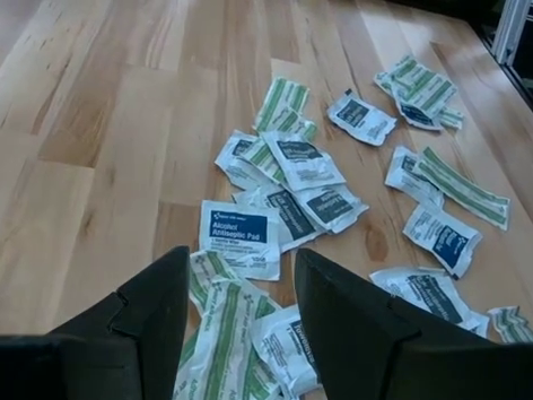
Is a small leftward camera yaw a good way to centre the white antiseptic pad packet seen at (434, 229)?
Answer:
no
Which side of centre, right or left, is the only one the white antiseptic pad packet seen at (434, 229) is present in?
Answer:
right
